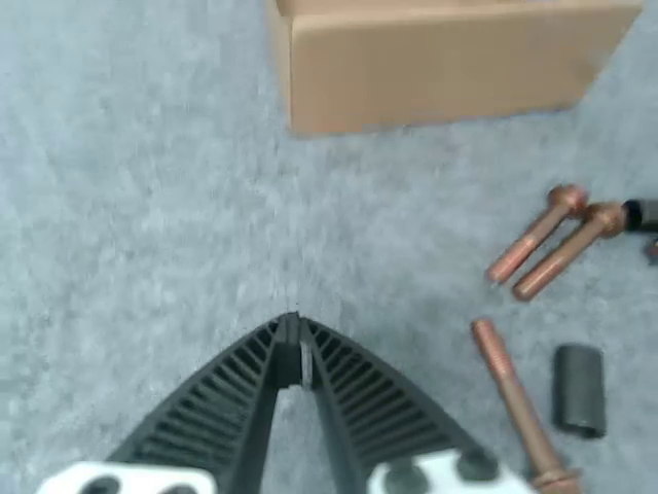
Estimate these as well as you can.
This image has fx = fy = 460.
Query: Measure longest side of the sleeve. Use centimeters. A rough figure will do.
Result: 4cm
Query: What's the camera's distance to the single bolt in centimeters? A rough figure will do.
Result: 19cm
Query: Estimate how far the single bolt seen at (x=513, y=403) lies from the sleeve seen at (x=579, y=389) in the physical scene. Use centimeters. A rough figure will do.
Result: 3cm
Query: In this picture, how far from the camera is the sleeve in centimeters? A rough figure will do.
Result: 19cm
